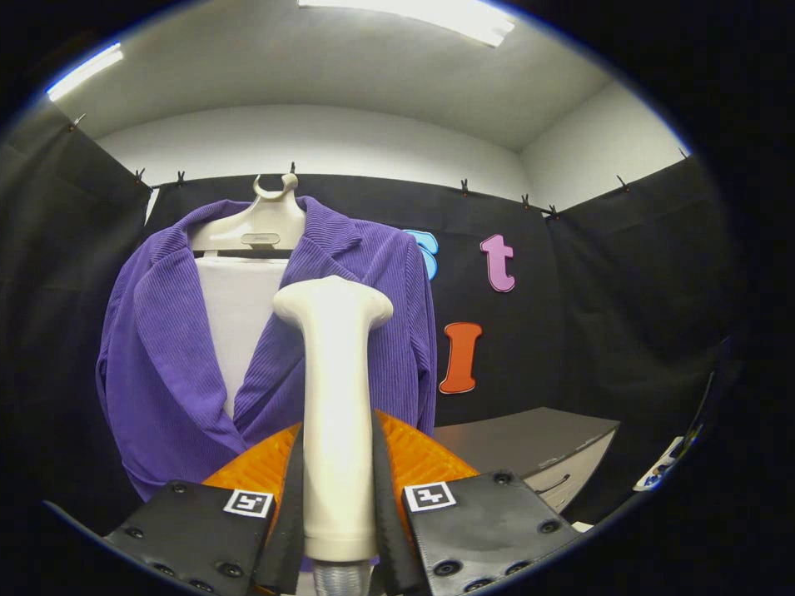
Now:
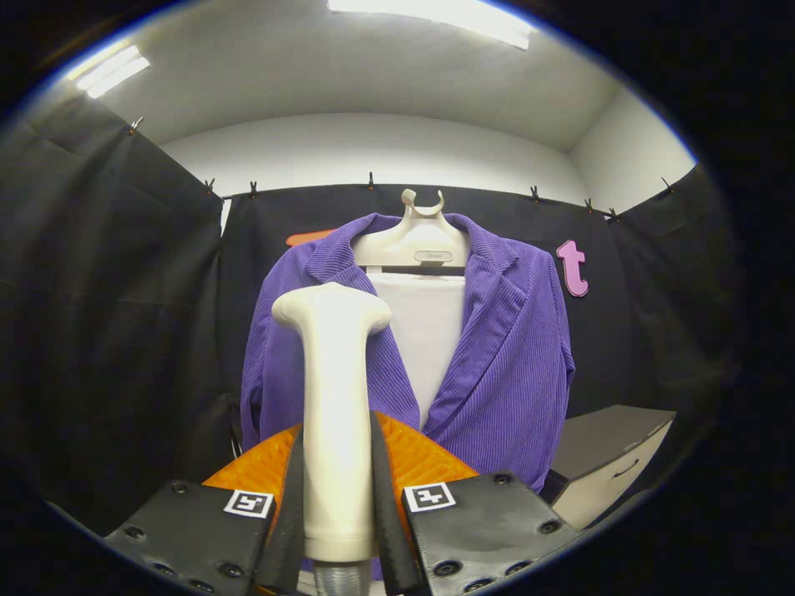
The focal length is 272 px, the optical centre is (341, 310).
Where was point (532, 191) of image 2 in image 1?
[462, 184]
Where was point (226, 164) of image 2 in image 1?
[158, 154]
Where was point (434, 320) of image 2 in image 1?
[252, 304]
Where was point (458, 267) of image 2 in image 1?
[287, 250]
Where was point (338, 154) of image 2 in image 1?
[271, 144]
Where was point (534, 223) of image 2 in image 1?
[459, 216]
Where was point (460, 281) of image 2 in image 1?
[284, 264]
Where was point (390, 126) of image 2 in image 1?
[332, 119]
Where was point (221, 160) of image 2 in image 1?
[155, 150]
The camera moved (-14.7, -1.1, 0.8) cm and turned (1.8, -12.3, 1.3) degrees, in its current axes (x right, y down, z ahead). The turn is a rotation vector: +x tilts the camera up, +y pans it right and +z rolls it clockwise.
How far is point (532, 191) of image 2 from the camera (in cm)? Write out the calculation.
In image 1: (462, 184)
Lens distortion: too large to triangulate
Depth: about 100.4 cm
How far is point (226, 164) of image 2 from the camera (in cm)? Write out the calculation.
In image 1: (158, 154)
Lens distortion: too large to triangulate
Depth: about 161.4 cm
